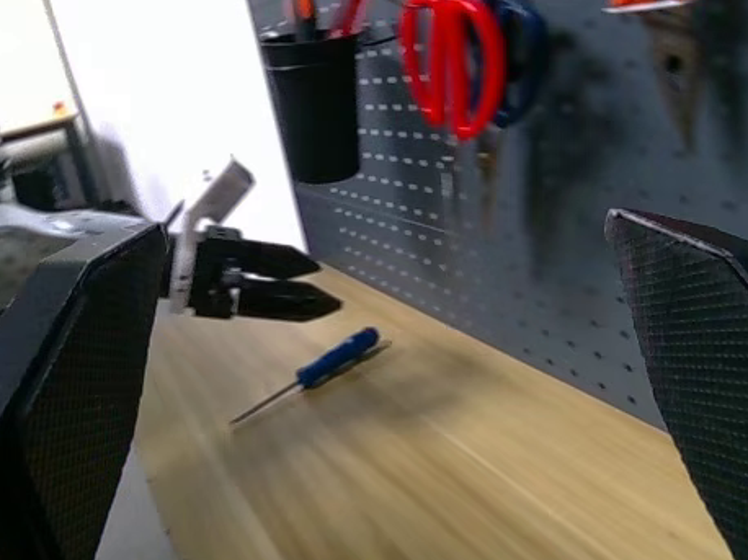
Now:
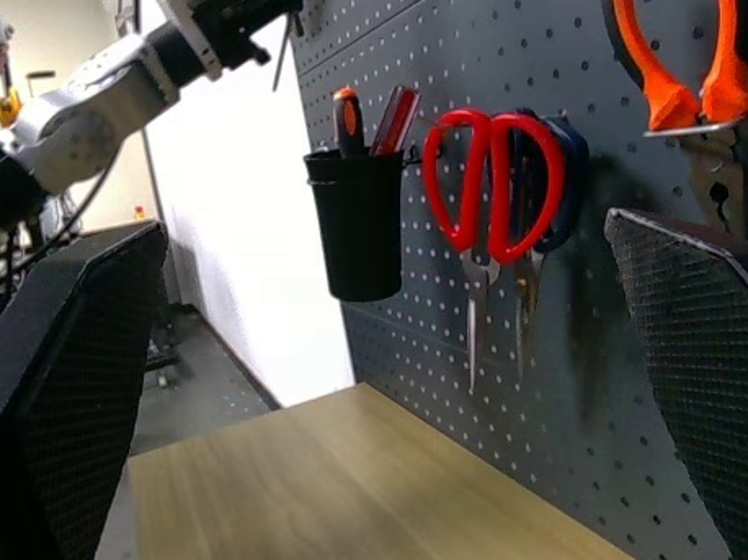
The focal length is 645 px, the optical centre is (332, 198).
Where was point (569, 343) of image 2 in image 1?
[524, 210]
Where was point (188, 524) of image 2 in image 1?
[170, 401]
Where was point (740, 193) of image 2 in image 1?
[693, 64]
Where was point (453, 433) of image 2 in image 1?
[410, 300]
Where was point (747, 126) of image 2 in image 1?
[703, 1]
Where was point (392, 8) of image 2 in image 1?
out of view
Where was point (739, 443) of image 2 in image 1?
on the gripper
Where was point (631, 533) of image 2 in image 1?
[575, 368]
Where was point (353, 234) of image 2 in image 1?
[314, 119]
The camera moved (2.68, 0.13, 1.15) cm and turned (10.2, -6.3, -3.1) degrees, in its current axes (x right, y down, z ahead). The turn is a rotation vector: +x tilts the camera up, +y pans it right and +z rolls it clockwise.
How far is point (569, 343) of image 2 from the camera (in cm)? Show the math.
Match in image 1: (524, 210)
Lens distortion: small
With the camera's turn undone = (524, 210) rotated by (-10.2, 6.3, 3.1) degrees = (605, 343)
Parallax in x = 605 − 569 = 36 px
Pixels from centre = 605 − 332 = 273 px
Depth = (focal length × move right − pixels from centre × move ahead) ÷ parallax = (645 × 2.68 − 273 × 1.15) ÷ 36 = (1728.6 − 313.95) ÷ 36 = 1414.65 ÷ 36 = 39.3 cm
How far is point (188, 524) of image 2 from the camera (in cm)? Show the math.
Match in image 1: (170, 401)
Lens distortion: small
With the camera's turn undone = (170, 401) rotated by (-10.2, 6.3, 3.1) degrees = (220, 522)
Parallax in x = 220 − 188 = 32 px
Pixels from centre = 220 − 332 = -112 px
Depth = (focal length × move right − pixels from centre × move ahead) ÷ parallax = (645 × 2.68 − (-112) × 1.15) ÷ 32 = (1728.6 − (-128.8)) ÷ 32 = 1857.4 ÷ 32 = 58.0 cm
